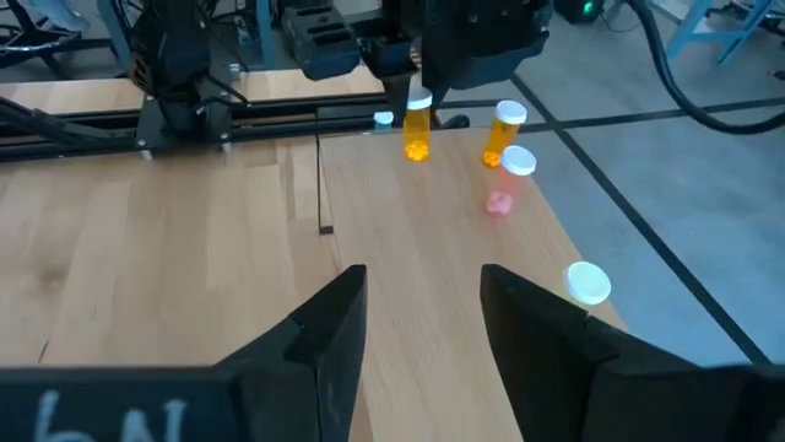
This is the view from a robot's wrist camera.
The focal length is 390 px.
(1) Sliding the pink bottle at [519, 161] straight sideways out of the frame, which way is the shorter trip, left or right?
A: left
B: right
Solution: B
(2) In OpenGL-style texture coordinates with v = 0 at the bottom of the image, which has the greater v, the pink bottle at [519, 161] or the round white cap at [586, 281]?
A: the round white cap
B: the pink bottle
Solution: B
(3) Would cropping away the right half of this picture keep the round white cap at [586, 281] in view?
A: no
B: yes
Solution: A
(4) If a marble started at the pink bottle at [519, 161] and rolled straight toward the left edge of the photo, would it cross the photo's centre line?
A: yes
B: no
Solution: A
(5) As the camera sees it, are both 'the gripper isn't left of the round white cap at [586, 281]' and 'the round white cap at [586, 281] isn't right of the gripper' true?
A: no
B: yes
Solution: A
